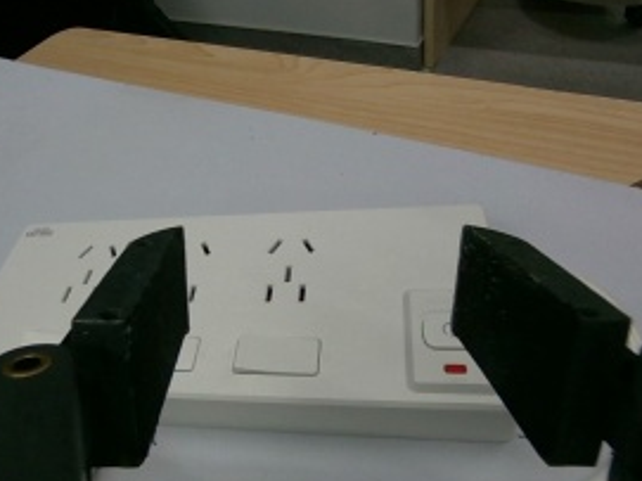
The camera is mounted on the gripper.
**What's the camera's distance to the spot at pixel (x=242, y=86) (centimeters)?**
38.7 cm.

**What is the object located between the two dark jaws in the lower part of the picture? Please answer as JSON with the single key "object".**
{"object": "power strip"}

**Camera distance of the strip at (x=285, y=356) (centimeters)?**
17.5 cm.

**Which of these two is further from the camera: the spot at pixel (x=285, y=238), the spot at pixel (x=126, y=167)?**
The spot at pixel (x=126, y=167).

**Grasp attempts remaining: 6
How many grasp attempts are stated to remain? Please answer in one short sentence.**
There are 6 grasp attempts remaining.

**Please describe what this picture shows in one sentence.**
A white power strip lies on a pale surface between the two dark jaws of a gripper, with a wood-coloured edge and a grey floor visible behind it.

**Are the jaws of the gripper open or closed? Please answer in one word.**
Open

